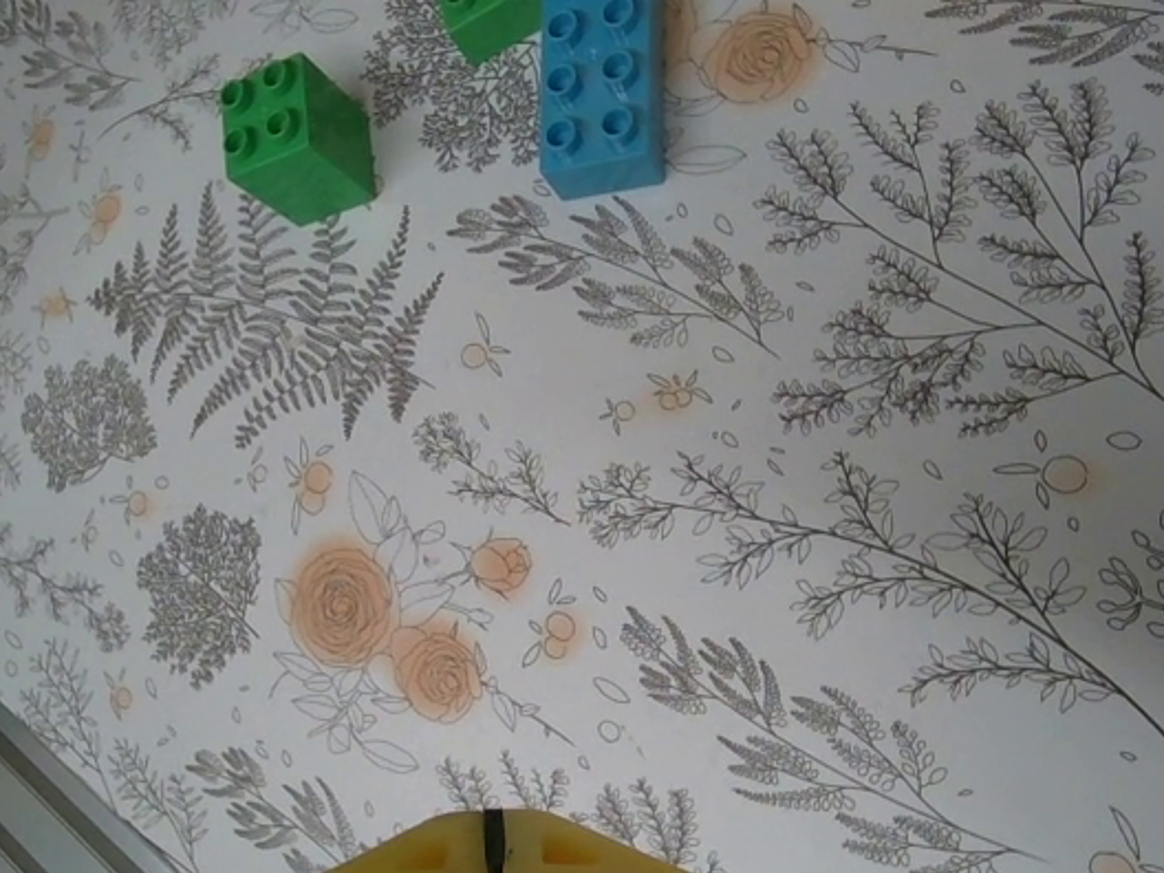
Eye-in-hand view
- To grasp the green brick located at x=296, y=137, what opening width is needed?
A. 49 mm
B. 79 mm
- A
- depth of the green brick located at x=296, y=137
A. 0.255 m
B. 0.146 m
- A
